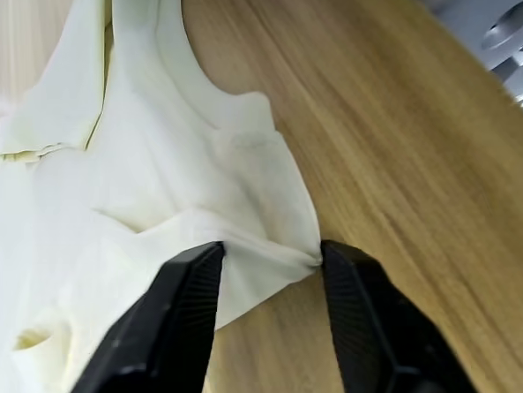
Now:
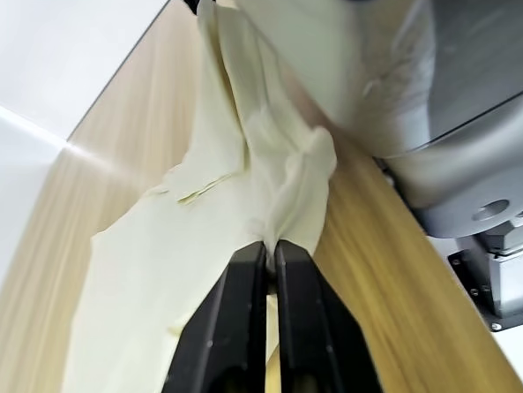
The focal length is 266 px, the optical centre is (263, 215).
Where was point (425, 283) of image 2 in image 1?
[455, 116]
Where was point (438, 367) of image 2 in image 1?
[489, 249]
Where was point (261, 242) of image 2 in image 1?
on the gripper
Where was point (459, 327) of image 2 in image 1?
out of view
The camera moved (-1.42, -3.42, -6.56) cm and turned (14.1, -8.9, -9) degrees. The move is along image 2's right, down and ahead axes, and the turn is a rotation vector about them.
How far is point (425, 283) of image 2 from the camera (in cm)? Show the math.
In image 1: (455, 116)
Lens distortion: small
Without the rotation = (455, 116) rotated by (-14.1, 8.9, 9) degrees = (524, 214)
Disparity in x = 524 - 425 = 99 px
Pixels from centre = 524 - 263 = 261 px
Depth = (focal length · move right - pixels from centre · move ahead) / disparity = (266 · (-1.42) - 261 · (-6.56)) / 99 = (-377.72 - (-1712.16)) / 99 = 1334.44 / 99 = 13.5 cm
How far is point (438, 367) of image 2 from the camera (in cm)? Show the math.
In image 1: (489, 249)
Lens distortion: small
Without the rotation = (489, 249) rotated by (-14.1, 8.9, 9) degrees = (583, 382)
Disparity in x = 583 - 438 = 145 px
Pixels from centre = 583 - 263 = 320 px
Depth = (focal length · move right - pixels from centre · move ahead) / disparity = (266 · (-1.42) - 320 · (-6.56)) / 145 = (-377.72 - (-2099.2)) / 145 = 1721.48 / 145 = 11.9 cm
